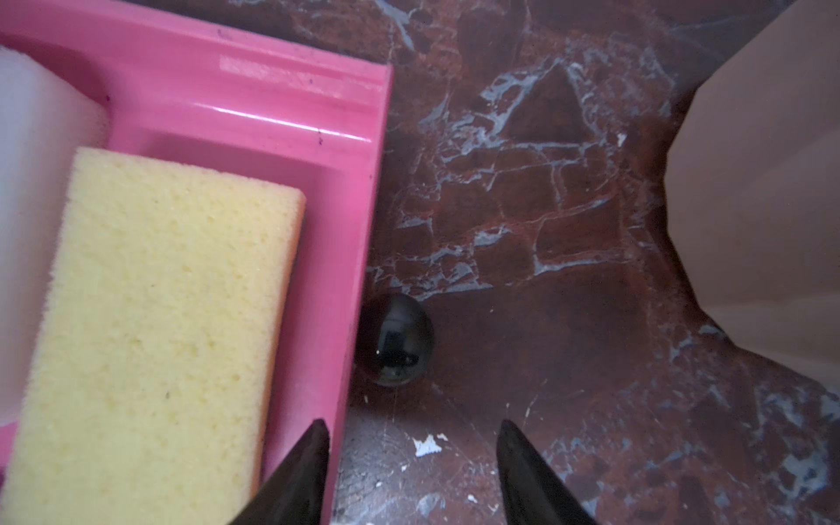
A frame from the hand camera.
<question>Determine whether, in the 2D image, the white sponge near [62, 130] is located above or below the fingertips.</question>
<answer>Above.</answer>
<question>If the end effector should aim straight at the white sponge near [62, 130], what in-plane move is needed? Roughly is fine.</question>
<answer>12 cm to the left; 8 cm up.</answer>
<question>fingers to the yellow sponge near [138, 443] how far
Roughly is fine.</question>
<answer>About 9 cm.</answer>
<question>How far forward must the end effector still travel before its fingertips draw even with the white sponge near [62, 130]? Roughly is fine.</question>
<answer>About 4 cm.</answer>
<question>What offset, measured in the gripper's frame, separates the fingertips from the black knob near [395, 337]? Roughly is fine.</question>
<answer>1 cm to the left; 1 cm up; 3 cm forward.</answer>
